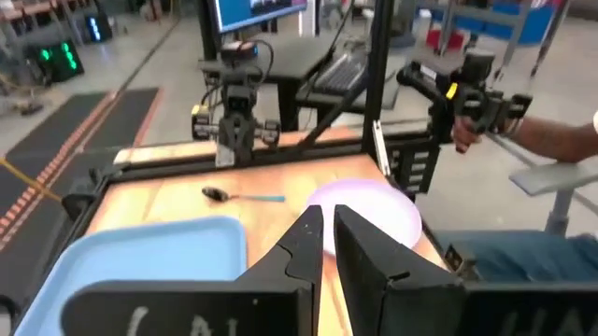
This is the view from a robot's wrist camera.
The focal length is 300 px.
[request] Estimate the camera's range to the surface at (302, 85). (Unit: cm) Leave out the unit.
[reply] 111.8
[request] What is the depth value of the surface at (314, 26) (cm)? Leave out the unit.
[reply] 172.3
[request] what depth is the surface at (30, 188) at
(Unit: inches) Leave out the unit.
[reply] 85.4
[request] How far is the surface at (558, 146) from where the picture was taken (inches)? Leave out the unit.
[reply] 29.8
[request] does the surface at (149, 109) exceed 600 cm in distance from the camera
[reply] no
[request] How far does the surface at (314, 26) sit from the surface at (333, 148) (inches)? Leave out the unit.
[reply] 43.6
